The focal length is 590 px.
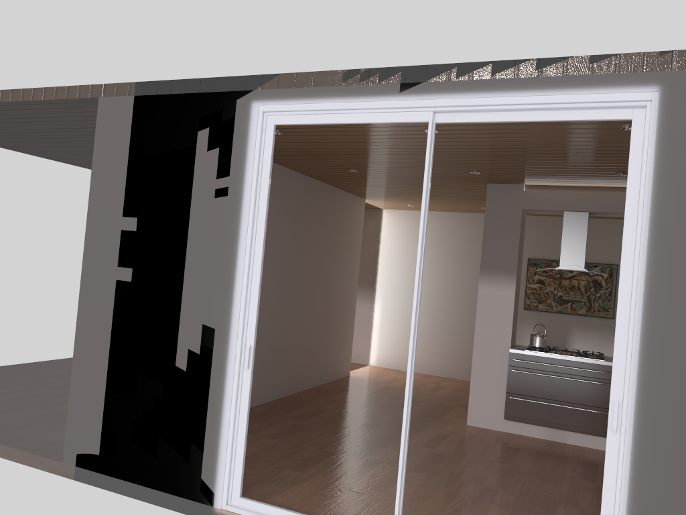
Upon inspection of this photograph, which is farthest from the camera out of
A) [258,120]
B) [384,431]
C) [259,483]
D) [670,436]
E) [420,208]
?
[420,208]

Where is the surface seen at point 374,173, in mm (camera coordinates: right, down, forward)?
(350, -944, 6670)

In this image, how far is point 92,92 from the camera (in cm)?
444

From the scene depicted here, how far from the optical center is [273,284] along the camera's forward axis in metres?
6.76

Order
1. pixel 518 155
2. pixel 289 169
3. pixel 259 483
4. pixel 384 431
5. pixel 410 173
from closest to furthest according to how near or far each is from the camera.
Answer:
pixel 259 483 → pixel 518 155 → pixel 384 431 → pixel 410 173 → pixel 289 169

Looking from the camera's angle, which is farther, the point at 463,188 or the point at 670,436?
the point at 463,188

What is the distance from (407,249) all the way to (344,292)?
6.28 ft

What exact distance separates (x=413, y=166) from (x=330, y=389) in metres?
3.36

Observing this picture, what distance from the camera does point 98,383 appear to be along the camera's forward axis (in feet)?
14.0

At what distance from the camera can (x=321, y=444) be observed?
17.6ft

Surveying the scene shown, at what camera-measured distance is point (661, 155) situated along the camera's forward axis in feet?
9.50

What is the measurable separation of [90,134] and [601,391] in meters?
5.74

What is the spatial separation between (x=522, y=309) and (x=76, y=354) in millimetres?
6828

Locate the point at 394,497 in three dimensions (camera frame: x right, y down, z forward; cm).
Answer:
(37, 172, 426)

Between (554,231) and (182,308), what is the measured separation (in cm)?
676

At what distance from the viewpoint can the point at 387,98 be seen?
11.4 feet

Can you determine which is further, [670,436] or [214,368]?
[214,368]

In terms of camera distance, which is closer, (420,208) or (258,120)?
(258,120)

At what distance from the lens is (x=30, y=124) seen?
5653 millimetres

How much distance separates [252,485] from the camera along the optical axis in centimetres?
425

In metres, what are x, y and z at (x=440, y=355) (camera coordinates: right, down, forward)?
(1.60, 1.60, 9.73)

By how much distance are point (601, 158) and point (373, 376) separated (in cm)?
526

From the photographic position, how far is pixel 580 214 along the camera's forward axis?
6323 mm
